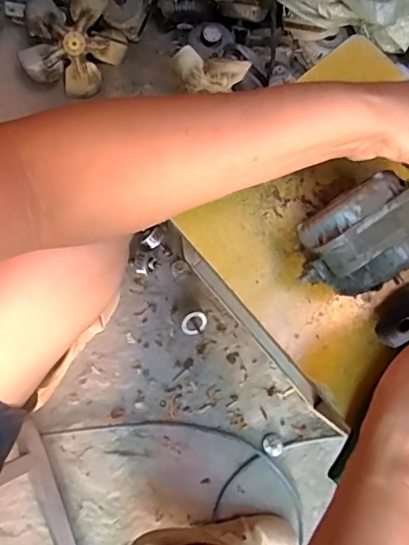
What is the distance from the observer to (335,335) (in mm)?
409

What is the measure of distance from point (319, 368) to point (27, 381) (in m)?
0.23

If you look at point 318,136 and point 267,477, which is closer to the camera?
point 318,136

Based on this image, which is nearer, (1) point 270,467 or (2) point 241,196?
(2) point 241,196

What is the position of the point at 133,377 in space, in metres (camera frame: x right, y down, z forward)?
(-0.113, 0.162, 0.813)

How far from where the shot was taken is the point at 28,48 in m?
0.83

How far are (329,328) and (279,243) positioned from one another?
0.253 ft

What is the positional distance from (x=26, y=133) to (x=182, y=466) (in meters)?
0.65

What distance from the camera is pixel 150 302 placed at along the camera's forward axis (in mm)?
833

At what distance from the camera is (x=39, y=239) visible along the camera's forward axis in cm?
28.5

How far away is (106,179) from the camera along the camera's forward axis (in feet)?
0.92

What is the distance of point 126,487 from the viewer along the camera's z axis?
0.79 m

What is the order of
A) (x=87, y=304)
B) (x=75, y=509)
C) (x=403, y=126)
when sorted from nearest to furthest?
(x=403, y=126), (x=87, y=304), (x=75, y=509)

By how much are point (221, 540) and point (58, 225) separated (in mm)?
588

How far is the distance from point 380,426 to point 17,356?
24.8 centimetres

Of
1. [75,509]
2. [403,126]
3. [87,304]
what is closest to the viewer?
[403,126]

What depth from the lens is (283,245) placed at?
0.41 meters

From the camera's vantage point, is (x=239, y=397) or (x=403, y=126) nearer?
(x=403, y=126)

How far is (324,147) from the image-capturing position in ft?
1.02

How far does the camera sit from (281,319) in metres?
0.41

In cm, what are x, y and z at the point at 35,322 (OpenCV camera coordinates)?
(-12.2, 3.5, 36.5)

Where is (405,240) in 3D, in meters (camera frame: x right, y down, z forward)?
(0.130, -0.022, 0.333)
